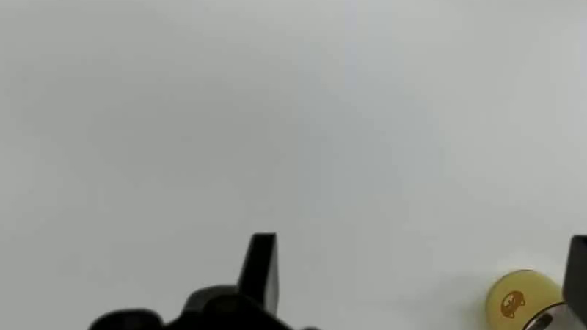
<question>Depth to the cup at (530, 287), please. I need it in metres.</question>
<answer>0.549 m</answer>
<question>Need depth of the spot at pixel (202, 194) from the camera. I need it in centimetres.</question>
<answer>53.3 cm</answer>
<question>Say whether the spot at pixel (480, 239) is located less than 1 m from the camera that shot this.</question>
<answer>yes</answer>
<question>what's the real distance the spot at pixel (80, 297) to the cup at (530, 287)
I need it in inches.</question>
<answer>18.3 in</answer>
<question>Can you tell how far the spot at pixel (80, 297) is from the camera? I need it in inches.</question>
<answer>21.7 in</answer>
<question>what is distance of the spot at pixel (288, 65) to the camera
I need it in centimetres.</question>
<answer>50.8 cm</answer>
